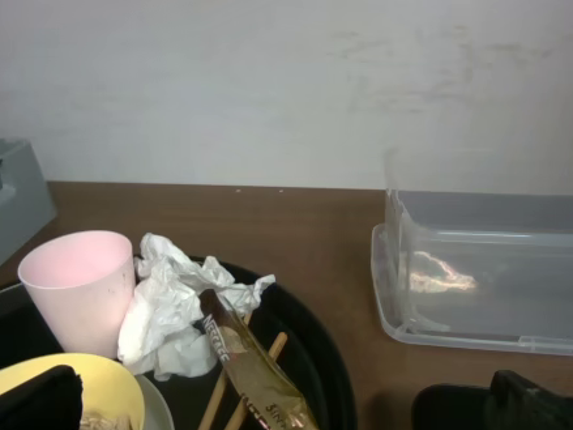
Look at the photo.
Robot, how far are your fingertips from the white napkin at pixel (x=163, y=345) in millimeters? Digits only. 239
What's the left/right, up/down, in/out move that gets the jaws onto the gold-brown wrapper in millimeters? 6 to the left, 133 down, 128 forward
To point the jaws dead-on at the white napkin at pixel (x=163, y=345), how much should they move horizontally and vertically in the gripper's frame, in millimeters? 88 to the left, 134 down
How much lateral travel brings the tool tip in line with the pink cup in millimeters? 162 to the left
